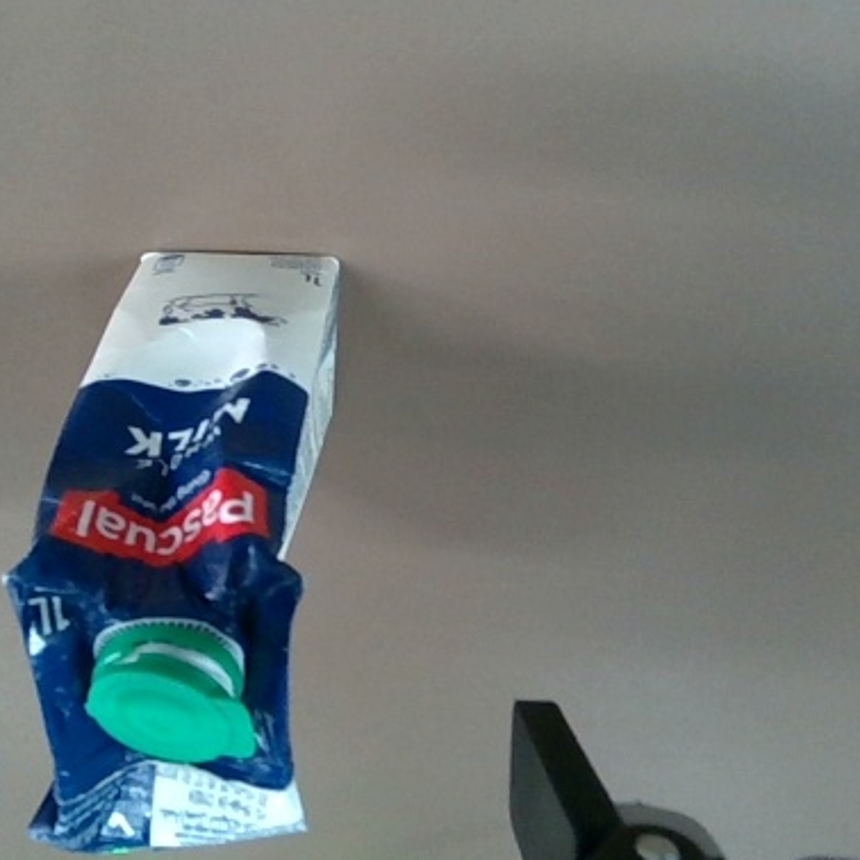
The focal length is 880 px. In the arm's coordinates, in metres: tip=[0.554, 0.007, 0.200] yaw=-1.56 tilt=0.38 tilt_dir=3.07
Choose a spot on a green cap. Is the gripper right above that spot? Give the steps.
Green cap: pixel (164, 695)
Where the gripper would land: (265, 678)
Gap right in the picture ≈ -0.019 m
Gap up in the picture ≈ 0.001 m
Picture right, in the arm's axes = (cos(yaw), sin(yaw)) = (cos(-1.56), sin(-1.56)) = (0.011, -1.000)
Picture up, in the arm's axes = (-sin(yaw), cos(yaw)) = (1.000, 0.011)
Move = gap right × picture right + gap up × picture up = -0.019 × (0.011, -1.000) + 0.001 × (1.000, 0.011) = (0.001, 0.019) m
Target = tip + move = (0.554, 0.007) + (0.001, 0.019) = (0.555, 0.026) m
Distance to move = √(0.001² + 0.019²) = 0.019 m
Lined up (within 0.02 m)? 0.019 < 0.02, so yes
